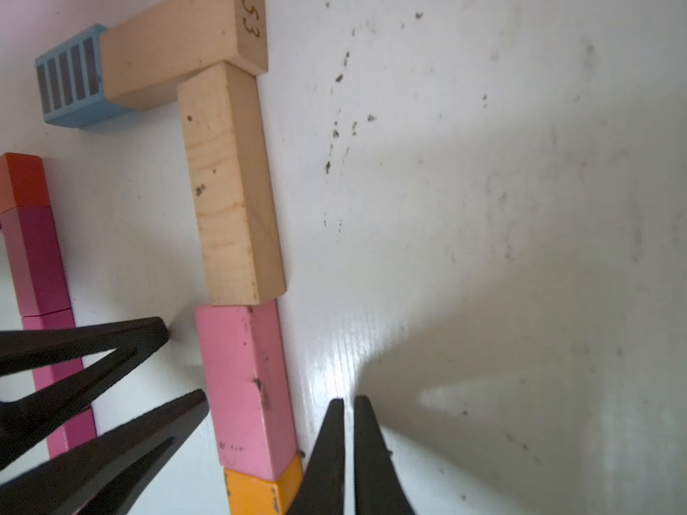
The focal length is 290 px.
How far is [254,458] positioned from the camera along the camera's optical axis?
0.354 ft

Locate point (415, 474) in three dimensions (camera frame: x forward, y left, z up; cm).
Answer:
(10.0, -2.5, -6.9)

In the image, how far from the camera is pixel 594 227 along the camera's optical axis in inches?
2.83

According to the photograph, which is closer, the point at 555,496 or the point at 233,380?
the point at 555,496

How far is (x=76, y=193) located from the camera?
164 mm

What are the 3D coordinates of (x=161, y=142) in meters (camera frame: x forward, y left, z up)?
(0.129, 0.082, 0.048)

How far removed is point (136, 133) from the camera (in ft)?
0.445

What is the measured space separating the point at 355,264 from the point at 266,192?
1.56 inches

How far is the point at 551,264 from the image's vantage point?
0.250 ft

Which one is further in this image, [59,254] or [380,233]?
[59,254]

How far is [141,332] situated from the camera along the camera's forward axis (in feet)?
0.423

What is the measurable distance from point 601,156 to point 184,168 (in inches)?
5.68

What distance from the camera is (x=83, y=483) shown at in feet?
0.269

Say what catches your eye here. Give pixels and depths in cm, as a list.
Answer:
- orange block (260, 490): 11.0 cm
- light pink block (245, 387): 10.6 cm
- wood block (175, 48): 10.1 cm
- blue-striped block (69, 85): 13.1 cm

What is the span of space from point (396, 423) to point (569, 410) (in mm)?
50

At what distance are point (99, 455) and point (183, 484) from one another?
0.087 meters

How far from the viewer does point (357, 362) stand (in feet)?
0.337
